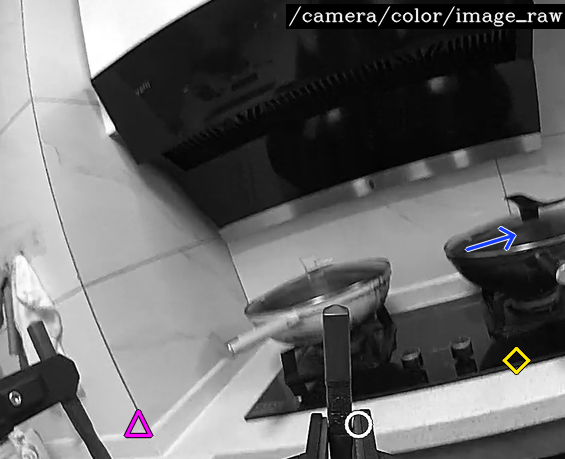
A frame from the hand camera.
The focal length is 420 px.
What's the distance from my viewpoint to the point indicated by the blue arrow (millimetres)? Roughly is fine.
652 millimeters

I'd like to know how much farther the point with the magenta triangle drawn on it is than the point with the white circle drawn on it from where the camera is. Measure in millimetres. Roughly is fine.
615 millimeters

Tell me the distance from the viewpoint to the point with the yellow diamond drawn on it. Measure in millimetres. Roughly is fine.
575 millimeters

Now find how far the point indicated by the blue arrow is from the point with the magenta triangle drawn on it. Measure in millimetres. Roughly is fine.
782 millimeters

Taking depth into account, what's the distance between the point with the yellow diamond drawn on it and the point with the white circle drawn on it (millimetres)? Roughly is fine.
610 millimeters

